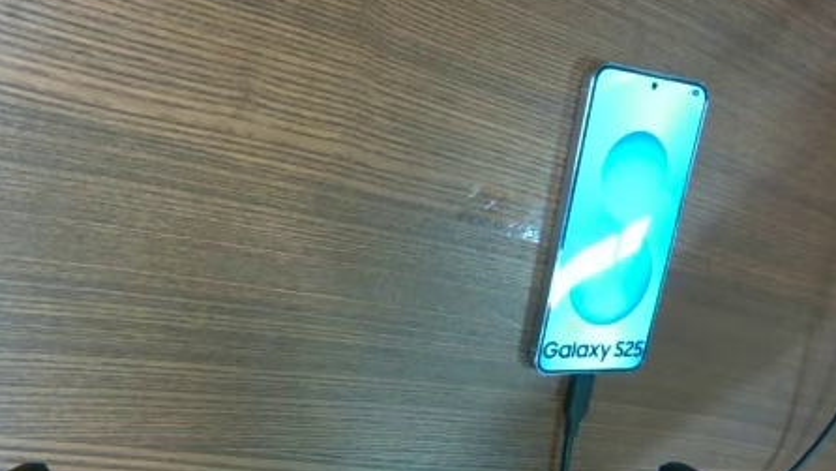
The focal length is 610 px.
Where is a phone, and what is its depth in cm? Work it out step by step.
Position in the image: (638, 132)
Endpoints: (578, 372), (652, 73)
Span in the image = √((652 - 578)² + (372 - 73)²) = 308 px
Actual span ≈ 14.4 cm
Depth = focal length · actual span / span in the image = 610 · 14.4 / 308 = 28.5 cm
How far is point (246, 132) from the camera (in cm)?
22.2
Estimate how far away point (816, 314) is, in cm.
37.6
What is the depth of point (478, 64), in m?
0.249
